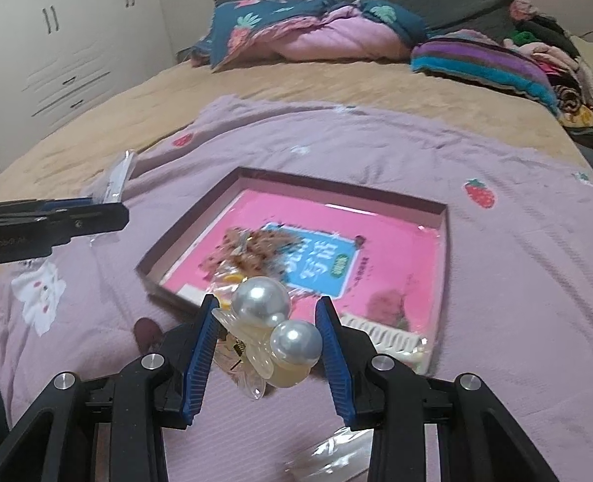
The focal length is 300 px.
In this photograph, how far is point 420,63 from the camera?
3.078 feet

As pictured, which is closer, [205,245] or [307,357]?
[307,357]

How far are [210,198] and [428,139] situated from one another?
0.425 metres

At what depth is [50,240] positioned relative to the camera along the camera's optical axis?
0.377 feet

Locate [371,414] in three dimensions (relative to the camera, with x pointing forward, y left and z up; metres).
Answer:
(0.063, -0.019, -0.042)

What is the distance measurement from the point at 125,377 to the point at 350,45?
1.342 meters

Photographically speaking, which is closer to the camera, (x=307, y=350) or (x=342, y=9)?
(x=307, y=350)

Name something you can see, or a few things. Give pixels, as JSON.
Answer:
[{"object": "small clear packet", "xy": [332, 461]}]

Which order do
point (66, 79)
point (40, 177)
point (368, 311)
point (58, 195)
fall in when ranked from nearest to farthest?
point (368, 311) → point (58, 195) → point (40, 177) → point (66, 79)

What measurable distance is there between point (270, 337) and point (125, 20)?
2894 millimetres

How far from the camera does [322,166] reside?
18.61 inches

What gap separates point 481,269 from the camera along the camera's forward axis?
0.306 m

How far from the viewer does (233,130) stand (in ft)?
1.974

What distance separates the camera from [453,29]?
1329 millimetres

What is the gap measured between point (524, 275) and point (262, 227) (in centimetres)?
34.3

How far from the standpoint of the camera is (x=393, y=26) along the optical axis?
976 mm

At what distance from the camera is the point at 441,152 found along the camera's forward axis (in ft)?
1.629

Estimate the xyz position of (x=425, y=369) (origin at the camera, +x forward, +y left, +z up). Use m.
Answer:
(0.207, -0.102, -0.100)
